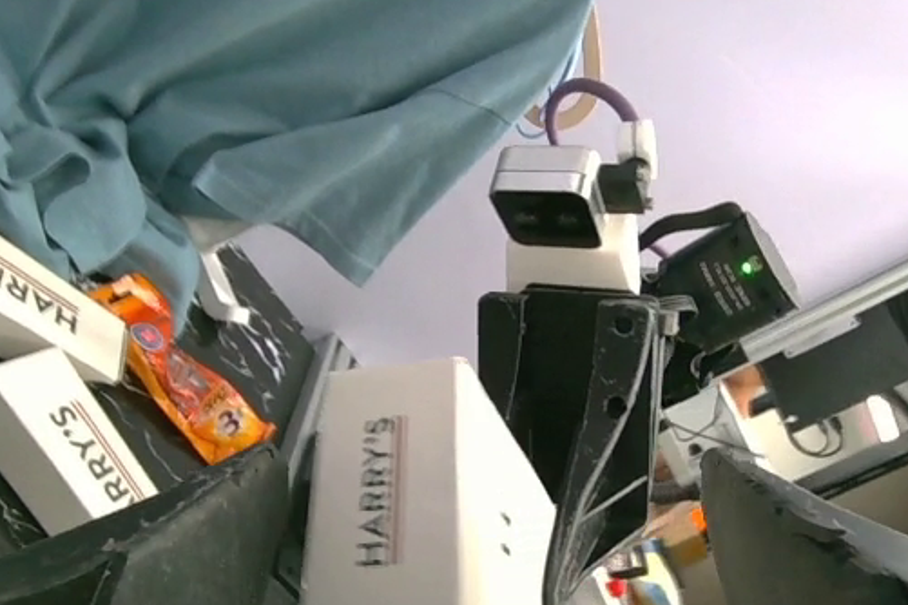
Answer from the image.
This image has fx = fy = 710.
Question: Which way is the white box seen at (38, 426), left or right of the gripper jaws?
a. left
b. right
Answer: a.

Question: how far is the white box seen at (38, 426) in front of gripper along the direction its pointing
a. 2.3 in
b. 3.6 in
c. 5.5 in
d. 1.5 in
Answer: c.

